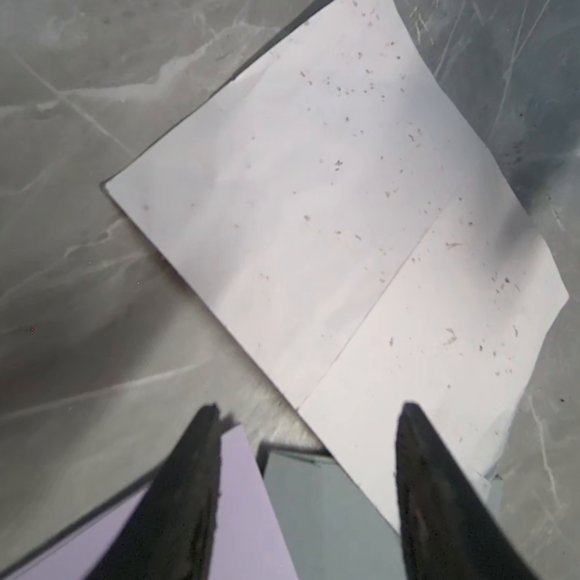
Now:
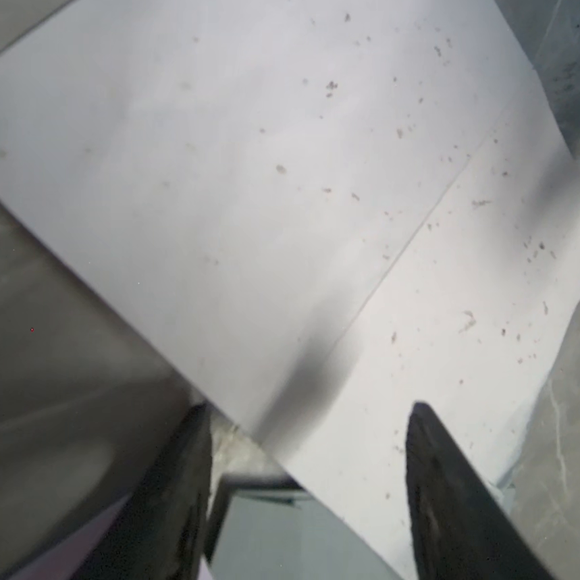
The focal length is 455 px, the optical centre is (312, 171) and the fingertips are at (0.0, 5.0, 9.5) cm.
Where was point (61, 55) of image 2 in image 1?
[177, 150]
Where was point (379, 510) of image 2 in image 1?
[386, 484]
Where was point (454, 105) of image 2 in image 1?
[426, 174]
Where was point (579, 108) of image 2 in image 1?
[529, 175]
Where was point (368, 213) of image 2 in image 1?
[367, 248]
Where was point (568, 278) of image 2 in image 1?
[534, 308]
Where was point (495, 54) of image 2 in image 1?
[455, 138]
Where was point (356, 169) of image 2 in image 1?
[357, 218]
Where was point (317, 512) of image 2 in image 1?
[333, 473]
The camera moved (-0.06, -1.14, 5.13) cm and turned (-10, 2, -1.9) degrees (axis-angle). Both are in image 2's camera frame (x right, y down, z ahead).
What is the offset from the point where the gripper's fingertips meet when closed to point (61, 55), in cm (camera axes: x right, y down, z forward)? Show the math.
Same point in image 1: (177, 150)
Lens distortion: small
With the camera's turn undone = (177, 150) rotated by (10, -2, 1.9) degrees = (158, 63)
Shift in x = 158 - 61 = 97 px
Pixels from centre = 158 - 312 = -154 px
Depth = (focal length * move right - pixels from centre * move ahead) / shift = (455 * (-0.06) - (-154) * 5.13) / 97 = (-27.3 - (-790.02)) / 97 = 762.72 / 97 = 7.9 cm
Right of the camera = (x - centre x) * depth / focal length = (61 - 312) * 7.9 / 455 = -4.4 cm
Down from the camera = (y - centre y) * depth / focal length = (55 - 171) * 7.9 / 455 = -2.0 cm
Offset = (right, down, depth) - fingertips = (-4.4, -2.0, 7.9) - (0.0, 5.0, 9.5) = (-4.4, -7.0, -1.6) cm
Would closing now pinch that exact spot? no
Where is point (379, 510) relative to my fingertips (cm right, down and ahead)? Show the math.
Same point in image 1: (386, 484)
Lens distortion: small
With the camera's turn undone = (386, 484) rotated by (10, -2, 1.9) degrees = (355, 379)
Shift in y = 379 - 510 = -131 px
Pixels from centre = 379 - 171 = 208 px
Depth = (focal length * move down - pixels from centre * move ahead) / shift = (455 * (-1.14) - 208 * 5.13) / (-131) = (-518.7 - 1067.04) / (-131) = -1585.74 / (-131) = 12.1 cm
Right of the camera: about 1.8 cm
Down from the camera: about 8.5 cm
Offset = (right, down, depth) - fingertips = (1.8, 8.5, 12.1) - (0.0, 5.0, 9.5) = (1.8, 3.5, 2.6) cm
Would closing now pinch that exact spot? no
